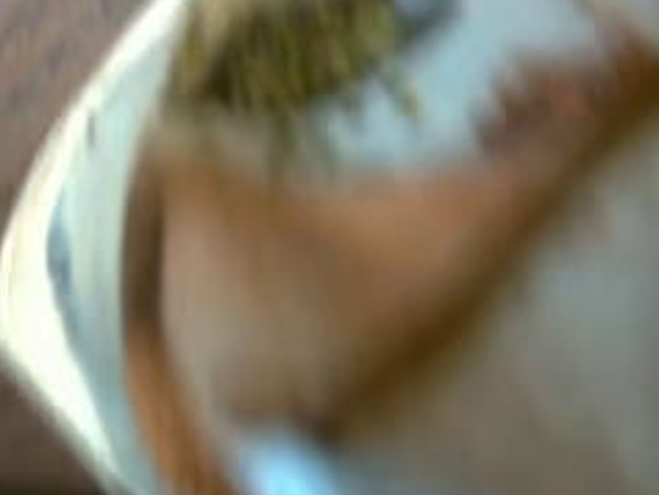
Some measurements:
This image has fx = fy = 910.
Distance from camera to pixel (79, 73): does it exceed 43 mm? Yes
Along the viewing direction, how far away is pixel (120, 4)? 77 mm
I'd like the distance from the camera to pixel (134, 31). 78 mm
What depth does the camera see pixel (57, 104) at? 80 mm
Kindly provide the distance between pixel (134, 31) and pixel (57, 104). 10 mm
